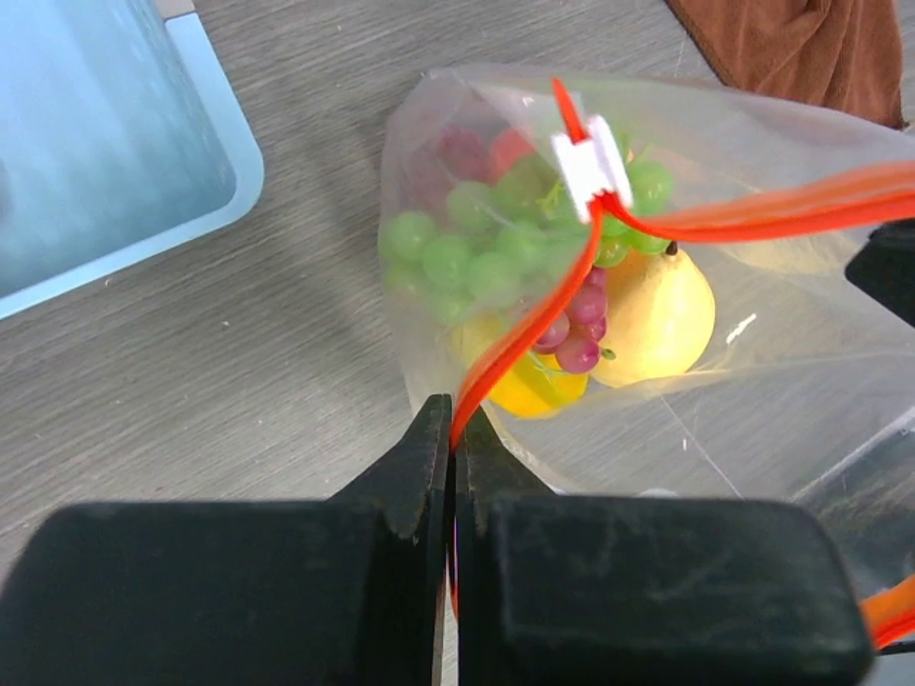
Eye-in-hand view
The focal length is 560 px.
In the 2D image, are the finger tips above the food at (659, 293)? No.
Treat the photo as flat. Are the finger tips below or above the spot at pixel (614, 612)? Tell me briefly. The finger tips appear above the spot at pixel (614, 612) in the photo.
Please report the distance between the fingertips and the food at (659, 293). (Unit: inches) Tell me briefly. Distance from the fingertips to the food at (659, 293): 6.2 inches.
